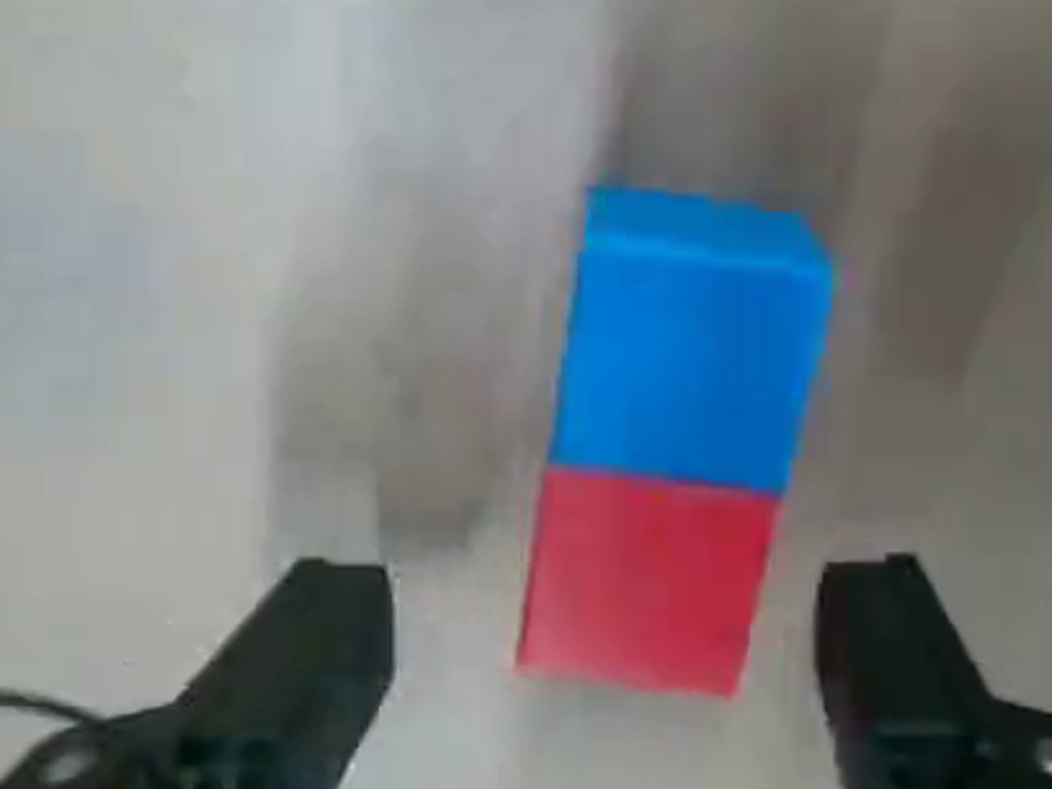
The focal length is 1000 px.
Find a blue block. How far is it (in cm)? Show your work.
Location: (702, 328)
Edge pixels: (571, 321), (816, 358)
Span in the image = √((816 - 571)² + (358 - 321)²) = 248 px
True span ≈ 3.4 cm
Distance from the camera = focal length · true span / span in the image = 1000 · 3.4 / 248 = 13.7 cm
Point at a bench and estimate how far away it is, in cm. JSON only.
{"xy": [99, 21], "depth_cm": 15.8}
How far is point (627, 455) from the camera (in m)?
0.141
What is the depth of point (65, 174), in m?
0.164
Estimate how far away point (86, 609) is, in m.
0.186
